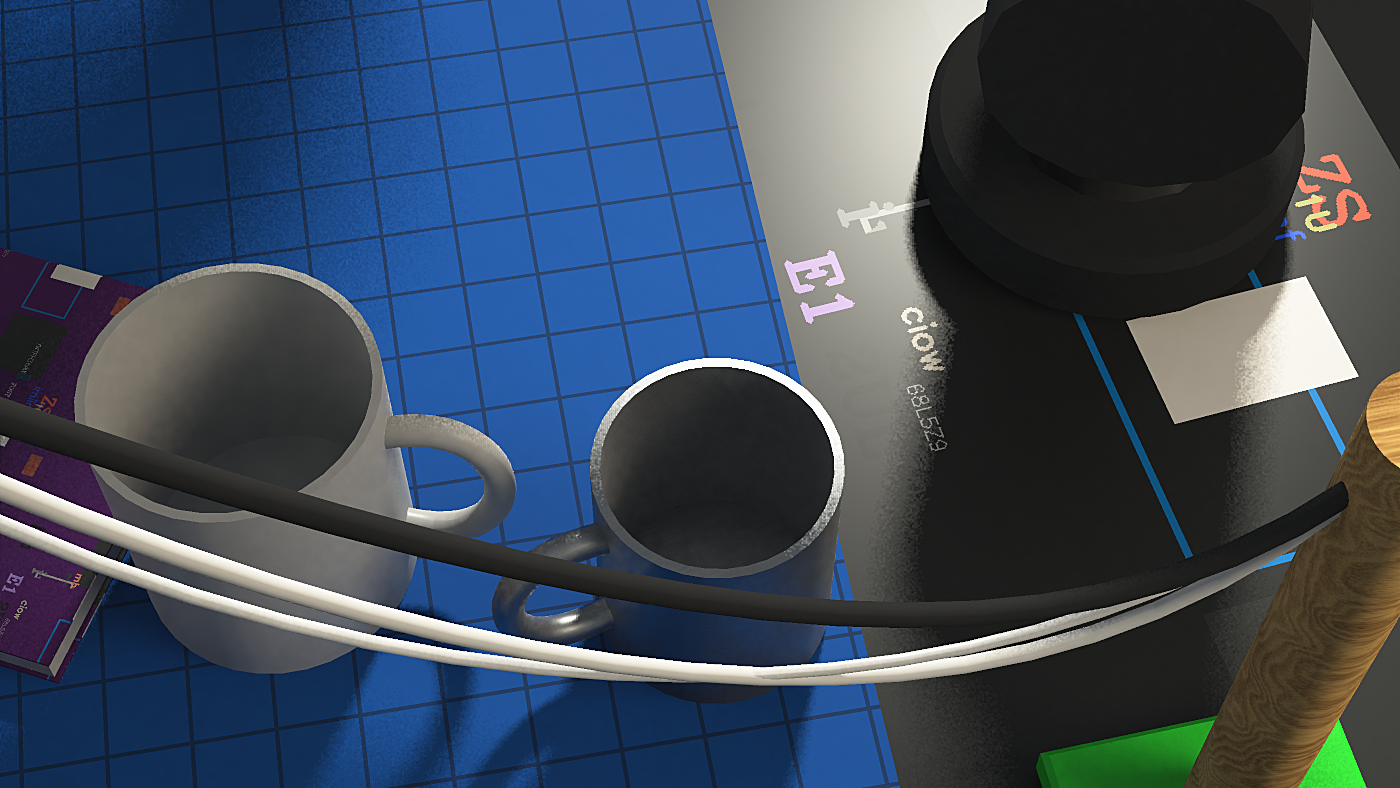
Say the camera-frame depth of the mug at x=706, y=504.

Roughly 0.753 m from the viewpoint.

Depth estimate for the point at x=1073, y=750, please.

It's about 0.695 m away.

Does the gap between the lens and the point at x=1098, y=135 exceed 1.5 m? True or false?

false

